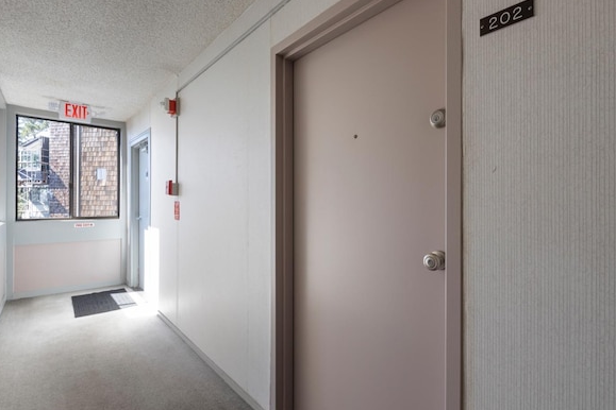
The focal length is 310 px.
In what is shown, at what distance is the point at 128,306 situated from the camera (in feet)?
12.8

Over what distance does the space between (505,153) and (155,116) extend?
12.5 feet

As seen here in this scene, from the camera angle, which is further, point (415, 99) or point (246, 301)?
point (246, 301)

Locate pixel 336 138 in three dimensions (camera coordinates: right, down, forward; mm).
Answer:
(143, -336, 1577)

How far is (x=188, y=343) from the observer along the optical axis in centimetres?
286

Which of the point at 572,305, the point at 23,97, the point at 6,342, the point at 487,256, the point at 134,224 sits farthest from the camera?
the point at 134,224

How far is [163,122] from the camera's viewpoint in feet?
11.5

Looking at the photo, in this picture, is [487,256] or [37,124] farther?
[37,124]

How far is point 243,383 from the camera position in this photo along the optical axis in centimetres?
212

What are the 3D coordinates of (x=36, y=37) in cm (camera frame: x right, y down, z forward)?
(-212, -131, 238)

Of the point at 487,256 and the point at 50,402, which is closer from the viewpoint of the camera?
the point at 487,256

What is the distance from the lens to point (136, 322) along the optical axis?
339cm

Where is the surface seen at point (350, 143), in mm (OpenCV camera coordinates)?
(203, -295, 1505)

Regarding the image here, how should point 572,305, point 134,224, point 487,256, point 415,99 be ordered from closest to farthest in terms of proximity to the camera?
point 572,305 → point 487,256 → point 415,99 → point 134,224

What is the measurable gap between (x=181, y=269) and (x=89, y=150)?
3084mm

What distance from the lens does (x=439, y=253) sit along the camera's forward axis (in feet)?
3.74

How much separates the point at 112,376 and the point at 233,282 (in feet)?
3.99

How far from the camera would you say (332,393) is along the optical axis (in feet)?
5.27

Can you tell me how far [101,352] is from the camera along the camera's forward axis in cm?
271

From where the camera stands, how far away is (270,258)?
6.09 feet

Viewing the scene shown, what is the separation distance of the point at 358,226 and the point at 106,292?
14.8ft

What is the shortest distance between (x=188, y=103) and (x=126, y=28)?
0.76 m

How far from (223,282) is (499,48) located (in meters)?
2.13
